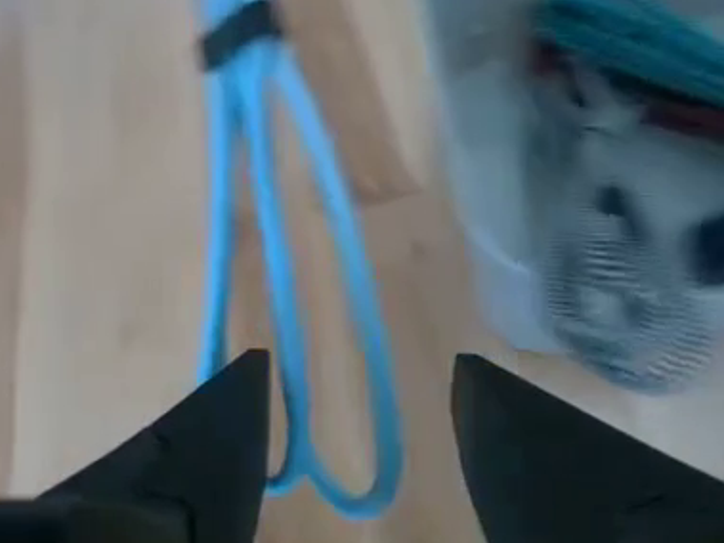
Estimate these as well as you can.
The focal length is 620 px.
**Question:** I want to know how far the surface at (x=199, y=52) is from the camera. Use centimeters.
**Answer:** 28.0 cm

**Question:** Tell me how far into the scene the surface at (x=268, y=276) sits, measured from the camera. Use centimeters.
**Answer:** 23.3 cm

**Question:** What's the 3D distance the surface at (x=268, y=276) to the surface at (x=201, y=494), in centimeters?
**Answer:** 17.4 cm

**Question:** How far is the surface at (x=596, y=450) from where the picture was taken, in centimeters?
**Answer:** 7.2 cm

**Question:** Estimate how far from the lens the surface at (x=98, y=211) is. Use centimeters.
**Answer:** 25.5 cm

